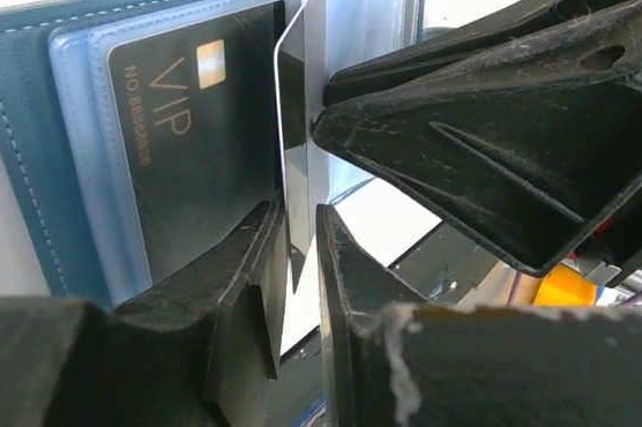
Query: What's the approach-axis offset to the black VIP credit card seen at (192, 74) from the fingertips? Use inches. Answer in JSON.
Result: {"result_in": 0.5}
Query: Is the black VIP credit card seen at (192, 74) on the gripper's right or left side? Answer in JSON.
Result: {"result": "left"}
